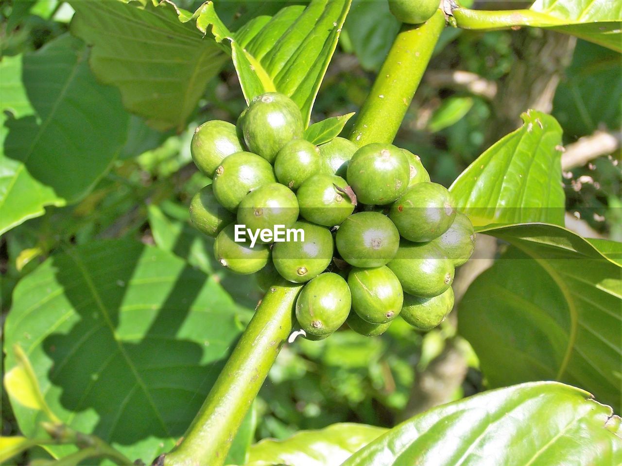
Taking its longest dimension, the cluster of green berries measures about 8.4 centimetres.
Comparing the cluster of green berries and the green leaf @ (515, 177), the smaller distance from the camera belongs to the cluster of green berries.
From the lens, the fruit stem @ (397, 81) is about 26.4 centimetres away.
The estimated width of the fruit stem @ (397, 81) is 1.3 centimetres.
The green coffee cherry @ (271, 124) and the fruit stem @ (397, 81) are 5.0 centimetres apart.
